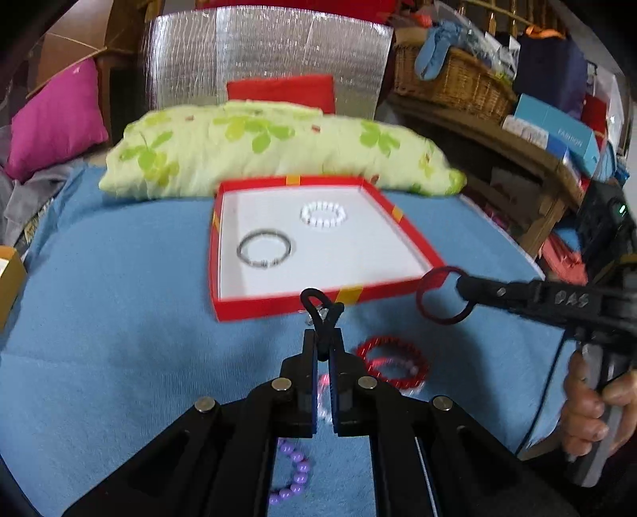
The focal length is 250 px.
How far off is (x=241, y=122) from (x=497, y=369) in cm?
50.6

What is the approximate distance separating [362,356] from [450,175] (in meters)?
0.542

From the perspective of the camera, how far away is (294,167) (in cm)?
38.3

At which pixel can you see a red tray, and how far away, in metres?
(279, 307), 0.211 metres

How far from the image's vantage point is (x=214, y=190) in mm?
358

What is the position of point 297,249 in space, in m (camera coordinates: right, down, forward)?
(-0.025, -0.026, 0.287)

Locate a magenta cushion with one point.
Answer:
[56, 115]

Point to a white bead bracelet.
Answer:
[323,214]

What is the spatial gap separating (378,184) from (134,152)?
459 millimetres

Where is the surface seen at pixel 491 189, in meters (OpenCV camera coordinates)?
(0.610, -0.292, 0.668)

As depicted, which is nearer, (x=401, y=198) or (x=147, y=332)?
(x=147, y=332)

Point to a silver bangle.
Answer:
(264, 249)

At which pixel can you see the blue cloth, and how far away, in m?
(120, 318), 0.185 m

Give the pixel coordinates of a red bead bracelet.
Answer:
(392, 360)

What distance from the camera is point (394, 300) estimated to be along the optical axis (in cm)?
25.3

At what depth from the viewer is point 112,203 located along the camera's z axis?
33.5 cm

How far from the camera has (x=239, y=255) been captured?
0.876ft

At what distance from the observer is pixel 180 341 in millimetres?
184

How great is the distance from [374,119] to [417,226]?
800 mm

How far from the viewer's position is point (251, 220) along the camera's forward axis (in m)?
0.322

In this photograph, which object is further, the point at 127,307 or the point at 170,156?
the point at 170,156

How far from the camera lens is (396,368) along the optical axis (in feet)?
0.637

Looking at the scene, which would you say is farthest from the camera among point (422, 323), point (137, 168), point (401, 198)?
point (401, 198)
